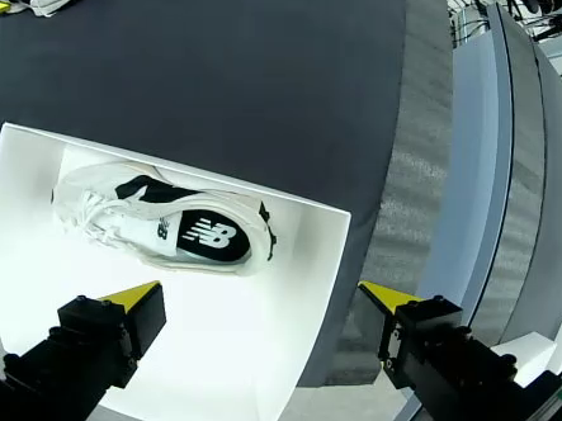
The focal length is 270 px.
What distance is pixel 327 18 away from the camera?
340mm

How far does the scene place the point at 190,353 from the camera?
35.6 centimetres

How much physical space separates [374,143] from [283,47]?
195mm

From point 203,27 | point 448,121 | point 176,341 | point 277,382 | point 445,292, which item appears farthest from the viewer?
point 445,292

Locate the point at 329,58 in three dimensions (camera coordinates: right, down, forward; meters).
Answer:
(0.075, -0.222, 0.348)

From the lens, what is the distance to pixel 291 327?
0.29m

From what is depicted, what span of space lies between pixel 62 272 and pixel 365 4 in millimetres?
676

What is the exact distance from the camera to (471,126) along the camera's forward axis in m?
0.58

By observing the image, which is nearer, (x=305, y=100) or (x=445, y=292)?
(x=305, y=100)

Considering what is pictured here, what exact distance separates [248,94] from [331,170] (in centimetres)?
15.6

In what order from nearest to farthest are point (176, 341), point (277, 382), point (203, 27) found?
1. point (277, 382)
2. point (203, 27)
3. point (176, 341)

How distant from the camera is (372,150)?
1.224ft

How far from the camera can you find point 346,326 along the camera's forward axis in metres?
0.40

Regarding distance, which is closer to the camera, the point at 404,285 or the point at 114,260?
the point at 114,260

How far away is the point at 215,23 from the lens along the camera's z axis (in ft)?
1.03

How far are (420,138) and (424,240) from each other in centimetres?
17.0

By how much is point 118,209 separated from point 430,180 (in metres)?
0.45

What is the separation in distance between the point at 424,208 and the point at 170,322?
1.431 feet

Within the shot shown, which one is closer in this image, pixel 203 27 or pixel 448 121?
pixel 203 27

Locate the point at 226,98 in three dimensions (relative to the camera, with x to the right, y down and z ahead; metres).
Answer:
(-0.072, -0.150, 0.331)

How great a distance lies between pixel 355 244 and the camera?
0.38m

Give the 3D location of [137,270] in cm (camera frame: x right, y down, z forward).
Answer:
(-19.9, 8.9, 33.2)

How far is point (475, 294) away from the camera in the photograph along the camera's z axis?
496 millimetres
